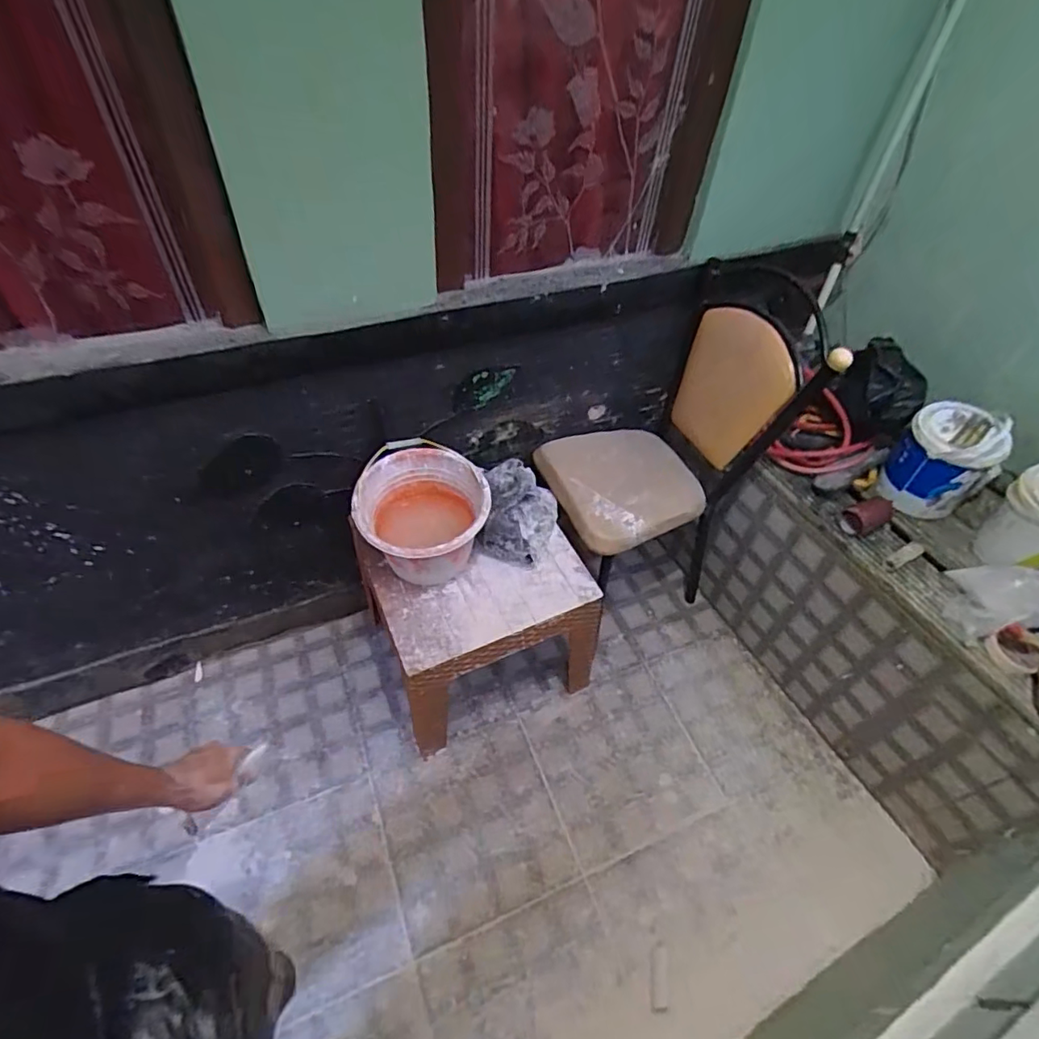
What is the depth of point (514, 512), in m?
1.267
